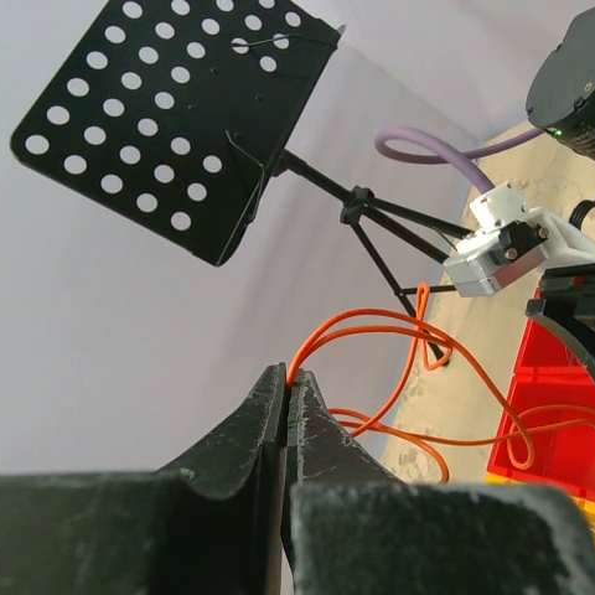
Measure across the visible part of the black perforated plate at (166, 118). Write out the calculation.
Actual size ≈ 26.5 cm
Opposite edges: (80, 42), (282, 149)
Size in the image = √((282 - 80)² + (149 - 42)²) = 229 px
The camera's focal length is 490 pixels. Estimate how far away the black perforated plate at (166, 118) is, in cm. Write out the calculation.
Distance = focal length · actual size / size in the image = 490 · 26.5 / 229 = 56.7 cm
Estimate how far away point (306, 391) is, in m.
0.122
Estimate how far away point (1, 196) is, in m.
0.738
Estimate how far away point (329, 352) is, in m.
0.912
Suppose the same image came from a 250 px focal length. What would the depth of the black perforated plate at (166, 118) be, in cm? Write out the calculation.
Distance = focal length · actual size / size in the image = 250 · 26.5 / 229 = 28.9 cm
